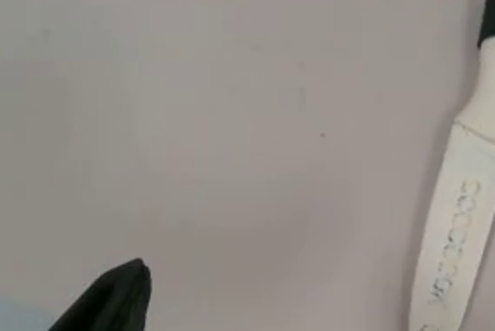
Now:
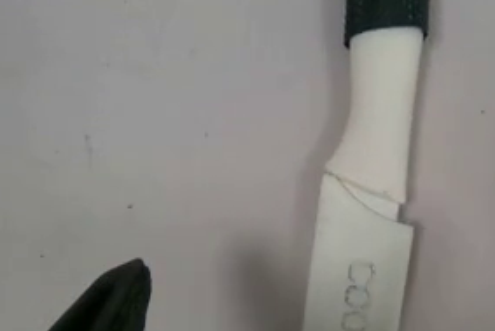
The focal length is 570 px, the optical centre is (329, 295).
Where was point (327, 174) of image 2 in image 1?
[456, 123]
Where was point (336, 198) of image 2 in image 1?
[460, 138]
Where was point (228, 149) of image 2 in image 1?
[393, 104]
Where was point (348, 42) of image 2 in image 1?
[480, 45]
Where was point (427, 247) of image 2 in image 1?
out of view
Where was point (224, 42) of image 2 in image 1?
[400, 38]
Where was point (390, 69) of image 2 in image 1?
out of view
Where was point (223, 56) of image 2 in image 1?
[398, 47]
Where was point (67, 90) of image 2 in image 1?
[297, 58]
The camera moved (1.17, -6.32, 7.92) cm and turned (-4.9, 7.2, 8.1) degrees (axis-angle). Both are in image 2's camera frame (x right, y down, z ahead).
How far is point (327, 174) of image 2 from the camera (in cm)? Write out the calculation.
Same point in image 1: (456, 123)
Lens distortion: small
Corrected for the turn = (456, 123) rotated by (4.9, -7.2, -8.1) degrees = (356, 60)
Parallax in y = 60 - 174 = -114 px
Pixels from centre = 60 - 295 = -235 px
Depth = (focal length × move down - pixels from centre × move ahead) / parallax = (570 × (-6.32) - (-235) × 7.92) / (-114) = (-3602.4 - (-1861.2)) / (-114) = -1741.2 / (-114) = 15.3 cm
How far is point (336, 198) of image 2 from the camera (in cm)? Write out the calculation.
Same point in image 1: (460, 138)
Lens distortion: small
Corrected for the turn = (460, 138) rotated by (4.9, -7.2, -8.1) degrees = (362, 75)
Parallax in y = 75 - 198 = -123 px
Pixels from centre = 75 - 295 = -220 px
Depth = (focal length × move down - pixels from centre × move ahead) / parallax = (570 × (-6.32) - (-220) × 7.92) / (-123) = (-3602.4 - (-1742.4)) / (-123) = -1860 / (-123) = 15.1 cm
